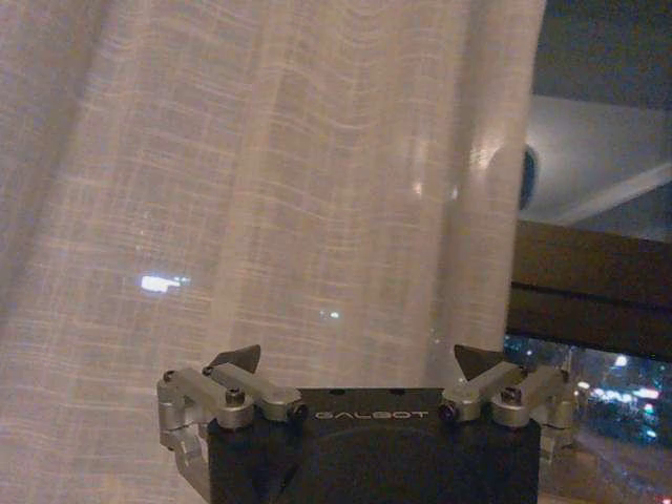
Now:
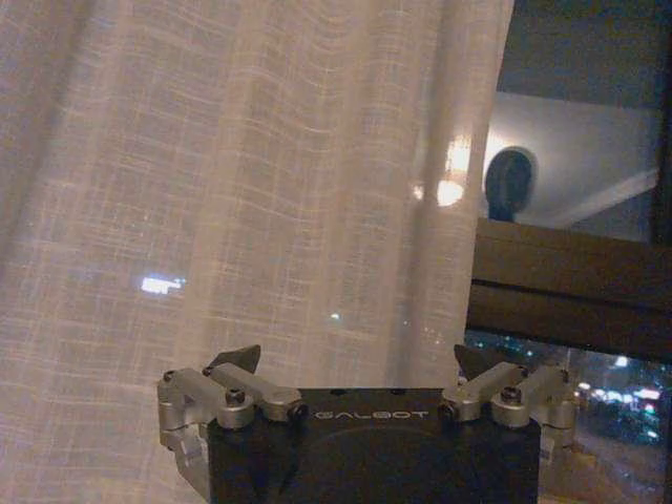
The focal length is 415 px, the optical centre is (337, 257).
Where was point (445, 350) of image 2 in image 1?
hidden
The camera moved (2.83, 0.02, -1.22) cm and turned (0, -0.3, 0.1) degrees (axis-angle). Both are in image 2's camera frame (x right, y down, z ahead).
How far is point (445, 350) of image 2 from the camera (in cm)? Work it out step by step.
Match in image 1: hidden, so can't triangulate
Estimated depth ≈ 32.2 cm
